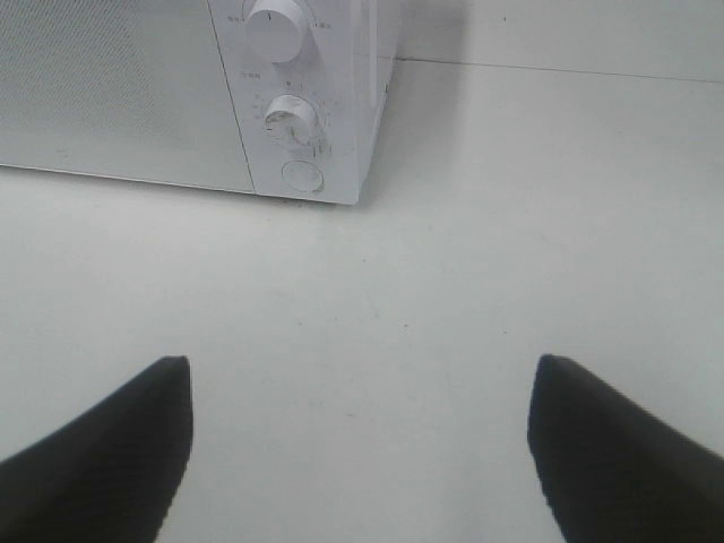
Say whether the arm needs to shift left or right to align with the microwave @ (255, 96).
left
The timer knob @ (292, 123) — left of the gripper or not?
yes
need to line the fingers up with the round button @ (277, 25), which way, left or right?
left
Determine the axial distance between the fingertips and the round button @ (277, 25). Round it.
11 inches
